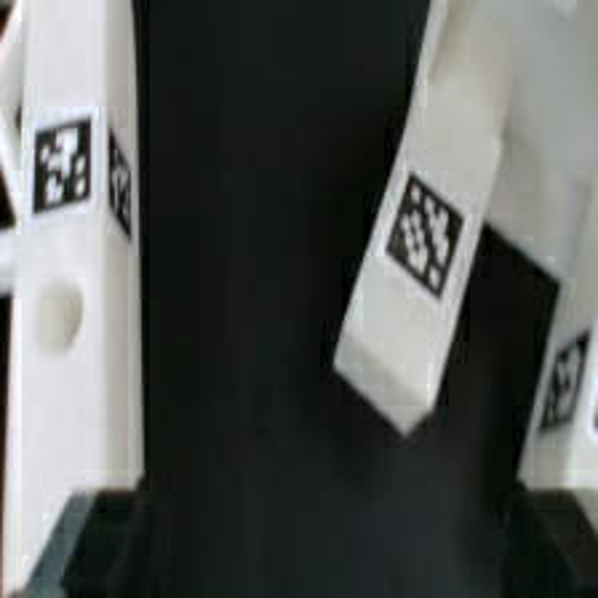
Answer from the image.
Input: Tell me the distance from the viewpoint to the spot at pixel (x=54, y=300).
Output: Roughly 14.0 cm.
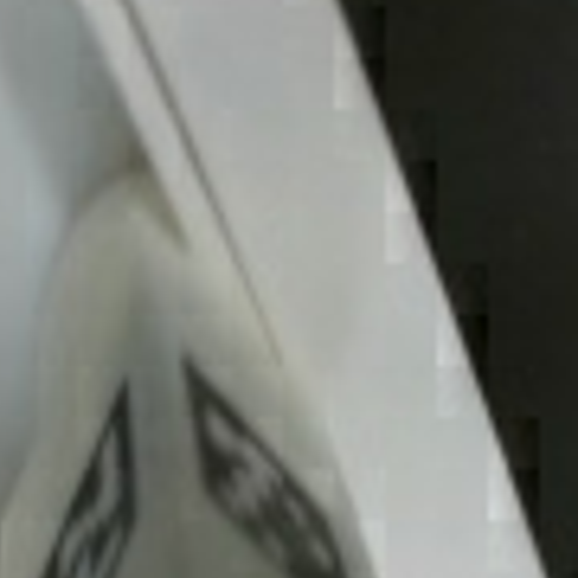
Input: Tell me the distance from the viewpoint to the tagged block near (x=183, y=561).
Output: Roughly 7.4 cm.
